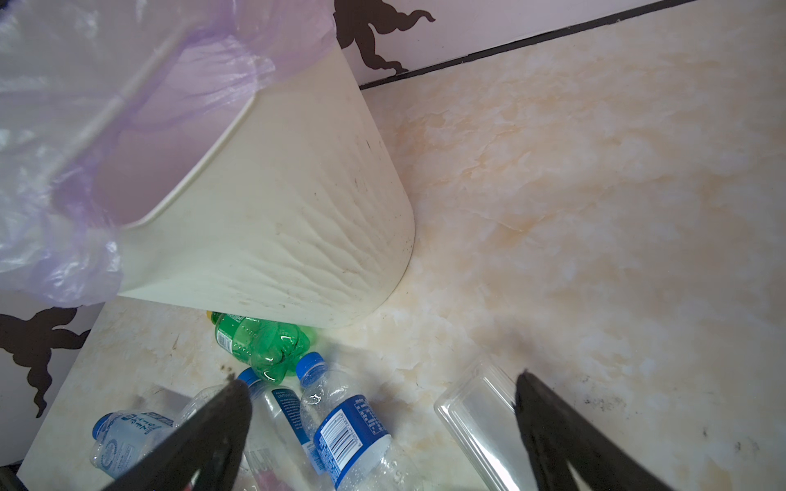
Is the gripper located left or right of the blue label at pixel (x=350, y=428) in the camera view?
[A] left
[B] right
[B]

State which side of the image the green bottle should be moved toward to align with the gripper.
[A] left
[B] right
[B]

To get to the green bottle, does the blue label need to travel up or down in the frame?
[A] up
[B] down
[A]

